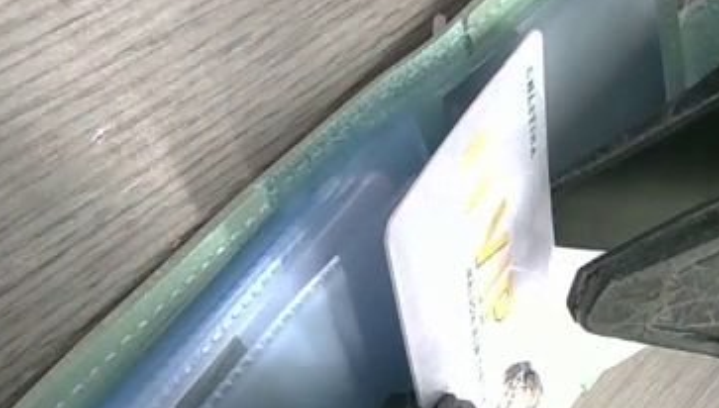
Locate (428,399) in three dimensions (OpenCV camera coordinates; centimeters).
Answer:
(1.2, 3.2, 13.9)

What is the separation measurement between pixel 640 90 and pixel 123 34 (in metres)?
0.118

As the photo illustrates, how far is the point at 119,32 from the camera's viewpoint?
0.111m

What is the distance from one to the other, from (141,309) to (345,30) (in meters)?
0.051

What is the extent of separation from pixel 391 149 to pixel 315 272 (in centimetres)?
2.4

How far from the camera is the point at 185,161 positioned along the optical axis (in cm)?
12.1

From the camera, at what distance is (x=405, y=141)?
5.61 inches

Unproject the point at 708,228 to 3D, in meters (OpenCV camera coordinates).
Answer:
(0.058, 0.004, 0.139)

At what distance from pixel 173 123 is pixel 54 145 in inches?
0.63

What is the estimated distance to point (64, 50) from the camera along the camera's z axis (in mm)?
107

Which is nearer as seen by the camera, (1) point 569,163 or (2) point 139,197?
(2) point 139,197

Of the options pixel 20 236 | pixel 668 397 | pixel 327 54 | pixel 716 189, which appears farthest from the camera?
pixel 668 397

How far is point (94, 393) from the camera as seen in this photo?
11.7cm

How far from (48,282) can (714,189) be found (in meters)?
0.125

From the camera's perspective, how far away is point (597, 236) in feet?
0.562

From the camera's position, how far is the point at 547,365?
7.04 inches

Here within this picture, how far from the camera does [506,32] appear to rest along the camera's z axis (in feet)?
0.506

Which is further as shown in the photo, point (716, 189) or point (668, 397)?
point (668, 397)

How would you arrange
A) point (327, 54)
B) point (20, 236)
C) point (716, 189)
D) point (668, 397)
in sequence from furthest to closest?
point (668, 397) → point (716, 189) → point (327, 54) → point (20, 236)

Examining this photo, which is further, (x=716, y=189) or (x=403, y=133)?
(x=716, y=189)

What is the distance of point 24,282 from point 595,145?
11.7 centimetres

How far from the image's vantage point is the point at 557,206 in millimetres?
166

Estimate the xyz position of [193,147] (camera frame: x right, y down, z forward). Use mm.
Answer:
(-22, -7, 121)
